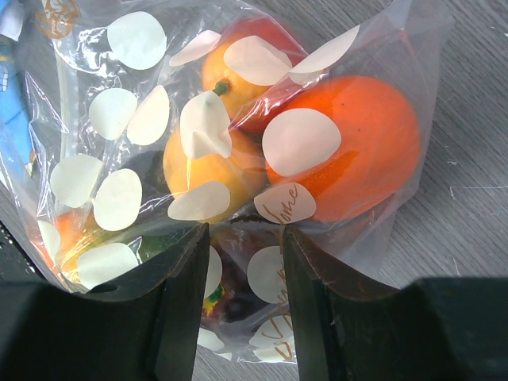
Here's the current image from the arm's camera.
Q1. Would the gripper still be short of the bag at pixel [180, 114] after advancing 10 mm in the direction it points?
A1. Yes.

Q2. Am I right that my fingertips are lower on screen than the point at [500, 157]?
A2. Yes.

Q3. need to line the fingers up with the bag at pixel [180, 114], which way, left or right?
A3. Left for the bag at pixel [180, 114].

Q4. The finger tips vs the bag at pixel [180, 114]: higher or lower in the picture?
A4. The finger tips are lower in the picture.

